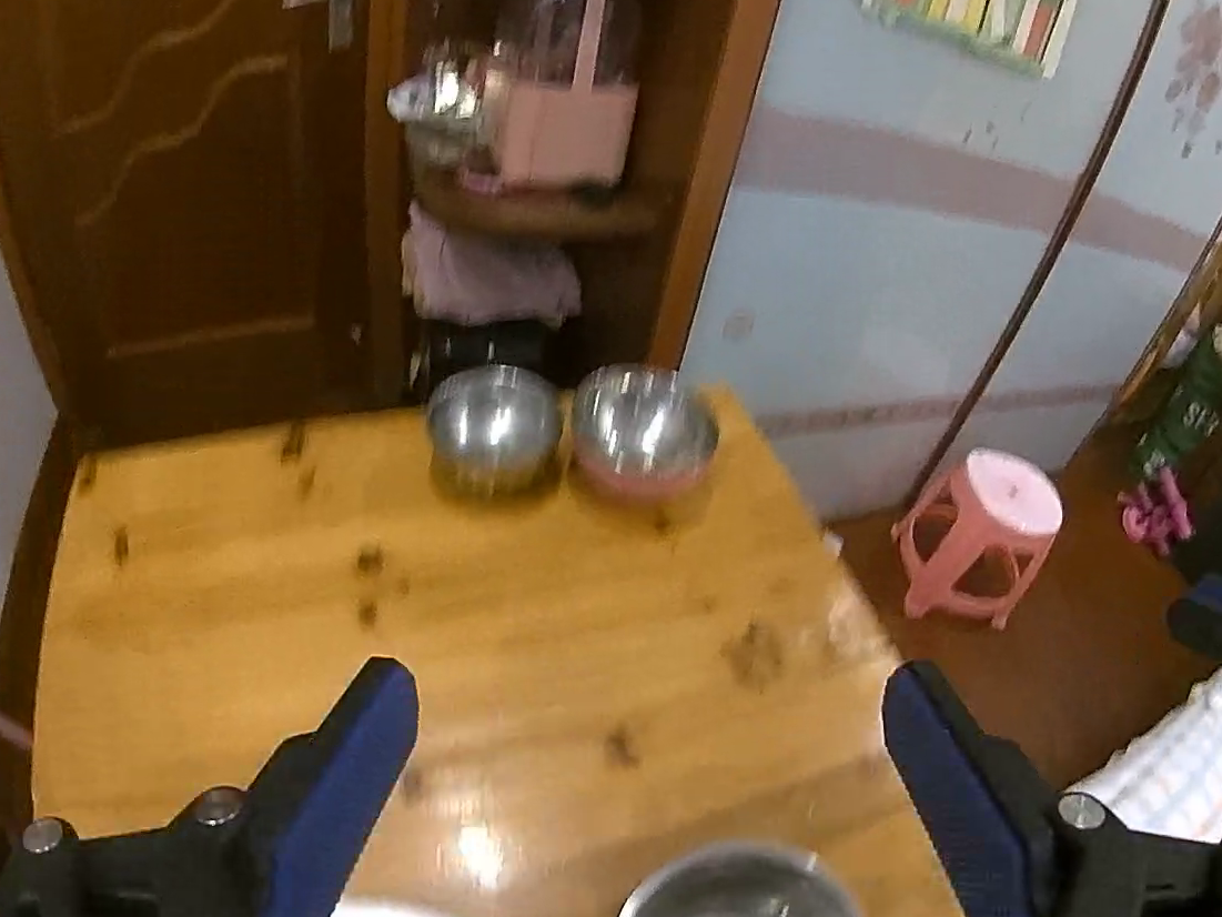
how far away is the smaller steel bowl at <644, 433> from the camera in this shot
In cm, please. 58.6
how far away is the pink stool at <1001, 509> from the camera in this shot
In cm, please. 124.1
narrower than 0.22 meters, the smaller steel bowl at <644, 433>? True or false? true
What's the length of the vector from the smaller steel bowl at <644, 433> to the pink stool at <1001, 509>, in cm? 97.5
